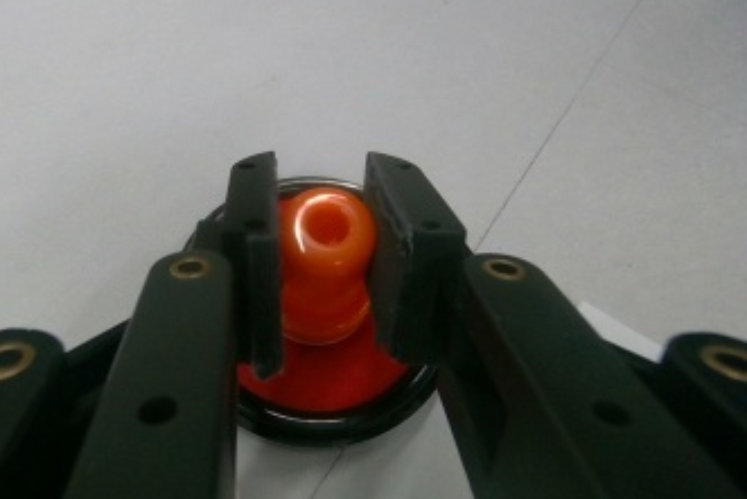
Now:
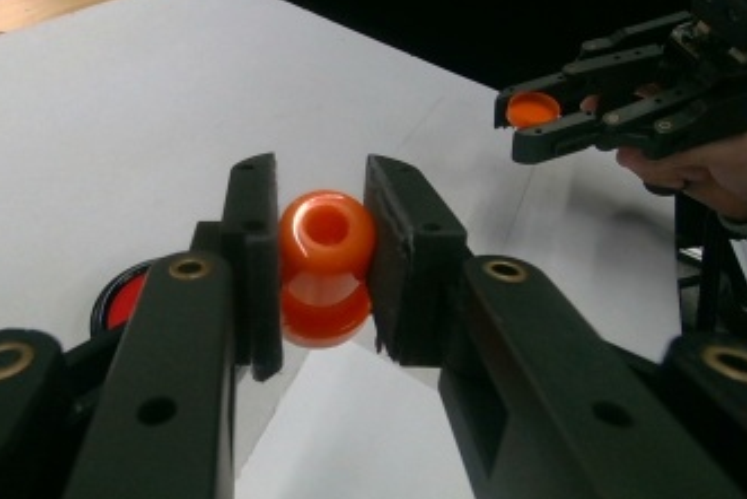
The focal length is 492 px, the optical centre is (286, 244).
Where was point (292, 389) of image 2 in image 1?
hidden
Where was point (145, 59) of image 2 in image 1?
out of view
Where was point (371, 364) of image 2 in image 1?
hidden
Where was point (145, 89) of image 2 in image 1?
out of view
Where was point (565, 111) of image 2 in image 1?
out of view
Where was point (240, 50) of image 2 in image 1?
out of view
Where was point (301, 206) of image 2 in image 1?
moved
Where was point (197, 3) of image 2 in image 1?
out of view
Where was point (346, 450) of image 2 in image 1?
out of view
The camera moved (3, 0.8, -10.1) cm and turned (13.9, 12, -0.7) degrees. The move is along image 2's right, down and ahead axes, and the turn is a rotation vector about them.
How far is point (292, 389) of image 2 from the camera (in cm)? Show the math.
Match in image 1: hidden, so can't triangulate
Depth ≈ 21.1 cm
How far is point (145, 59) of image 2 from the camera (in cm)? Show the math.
Match in image 1: out of view, so can't triangulate
Depth ≈ 37.8 cm
